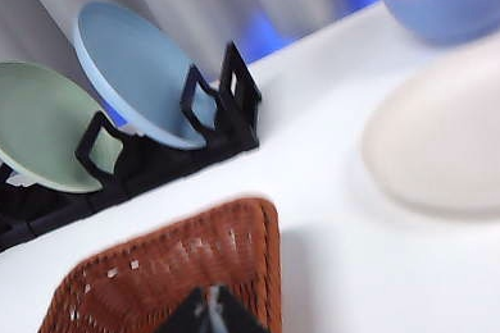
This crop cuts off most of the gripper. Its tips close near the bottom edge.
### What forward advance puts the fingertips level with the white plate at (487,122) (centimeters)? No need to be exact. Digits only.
34

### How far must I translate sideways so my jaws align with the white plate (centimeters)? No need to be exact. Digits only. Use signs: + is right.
22

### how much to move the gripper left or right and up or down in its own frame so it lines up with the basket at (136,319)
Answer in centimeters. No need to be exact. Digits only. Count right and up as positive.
[-6, -20]

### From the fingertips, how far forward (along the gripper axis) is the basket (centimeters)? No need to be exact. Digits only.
30

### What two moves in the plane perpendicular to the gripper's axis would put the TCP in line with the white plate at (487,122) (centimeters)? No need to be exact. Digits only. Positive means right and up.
[22, -4]

